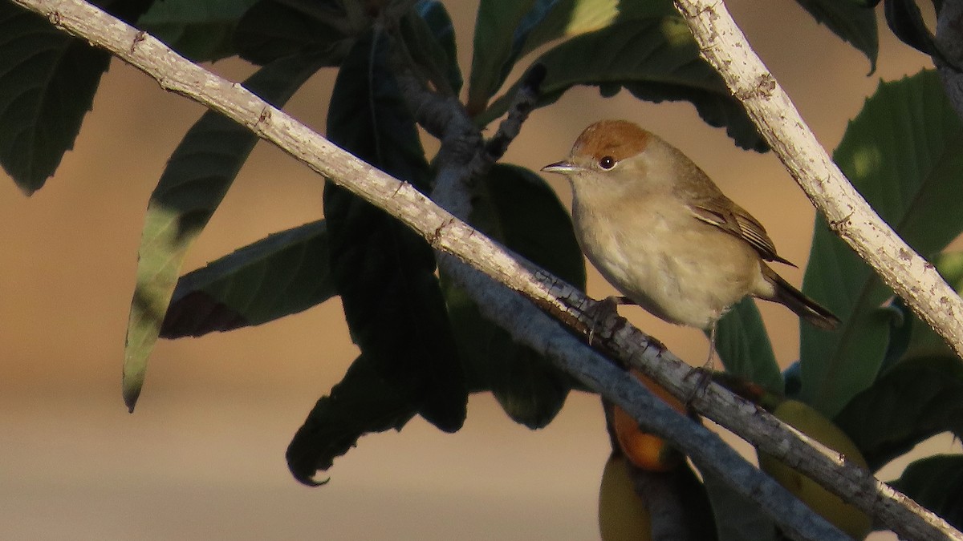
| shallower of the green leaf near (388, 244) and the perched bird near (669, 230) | the green leaf |
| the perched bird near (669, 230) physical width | 0.061 m |
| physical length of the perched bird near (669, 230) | 0.131 m |
